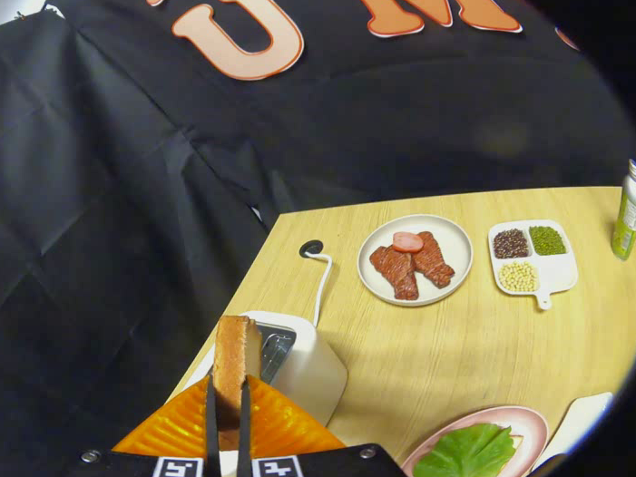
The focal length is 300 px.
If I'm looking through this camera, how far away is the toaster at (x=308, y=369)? roughly 25.9 cm
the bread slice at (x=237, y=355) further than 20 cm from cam no
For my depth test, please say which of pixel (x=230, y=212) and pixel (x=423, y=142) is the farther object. pixel (x=230, y=212)
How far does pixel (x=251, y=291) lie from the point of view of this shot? roughly 62.3 cm
